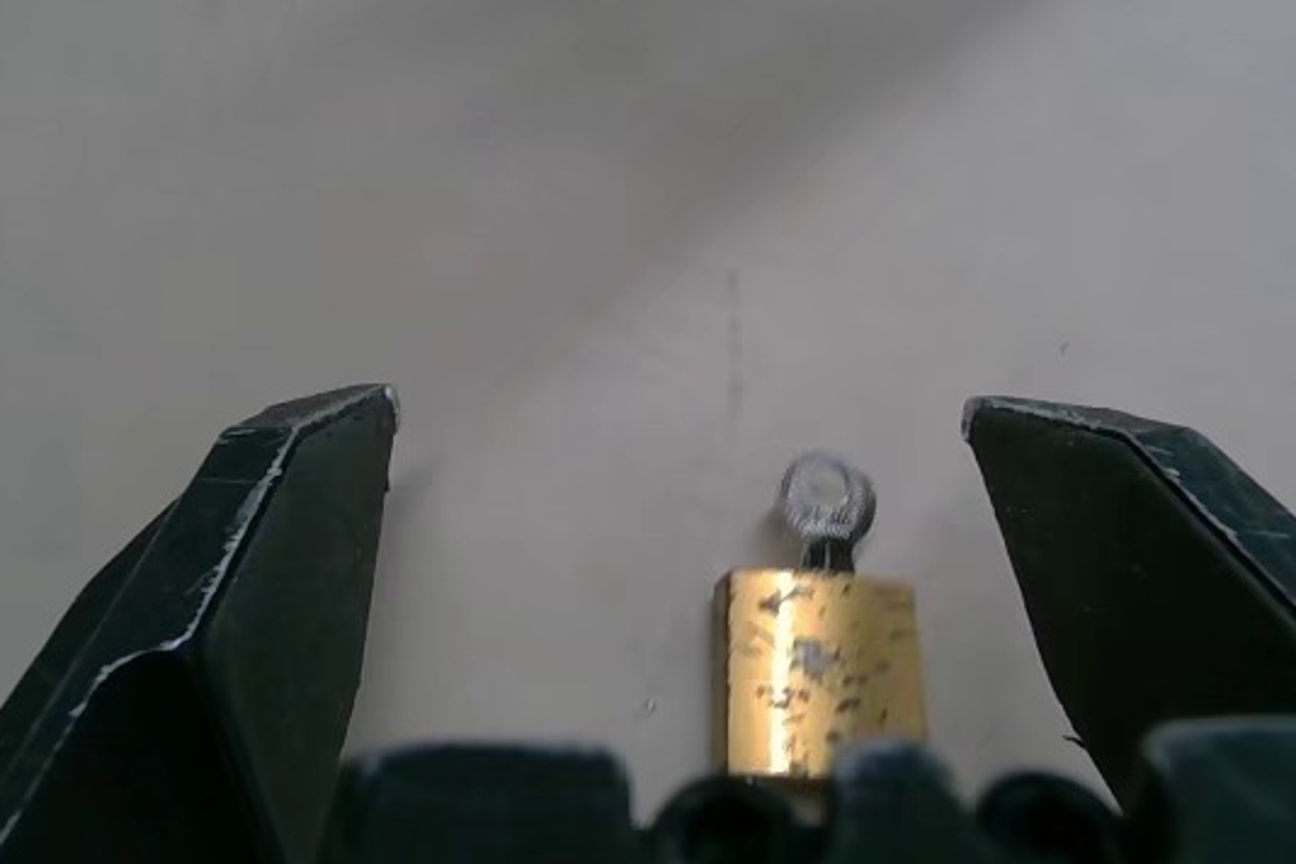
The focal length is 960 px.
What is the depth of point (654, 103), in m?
0.15
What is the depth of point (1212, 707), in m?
0.07
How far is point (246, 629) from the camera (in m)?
0.06
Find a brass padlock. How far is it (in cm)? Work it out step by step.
Pixel: (823, 661)
Edge pixels: (716, 623), (914, 608)
Apparent size = √((914 - 716)² + (623 - 608)²) = 199 px
Real size ≈ 2.2 cm
Distance from the camera = focal length × real size / apparent size = 960 × 2.2 / 199 = 10.6 cm
